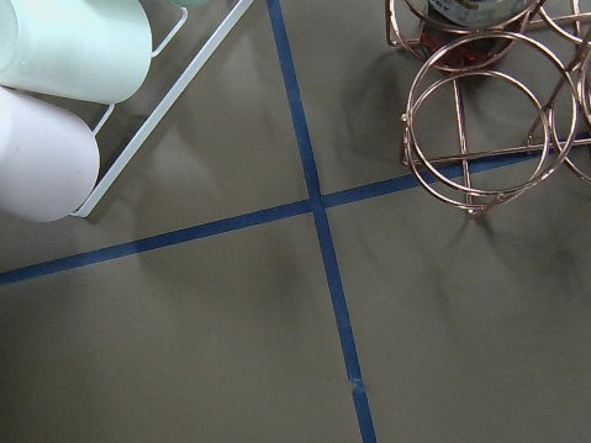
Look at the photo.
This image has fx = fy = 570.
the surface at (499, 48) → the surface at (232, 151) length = 20 centimetres
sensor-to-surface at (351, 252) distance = 42 centimetres
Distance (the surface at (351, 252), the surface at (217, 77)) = 17 centimetres
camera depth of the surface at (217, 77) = 45 centimetres
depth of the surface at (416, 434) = 40 centimetres
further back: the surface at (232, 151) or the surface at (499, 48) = the surface at (232, 151)
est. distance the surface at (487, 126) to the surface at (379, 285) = 14 centimetres
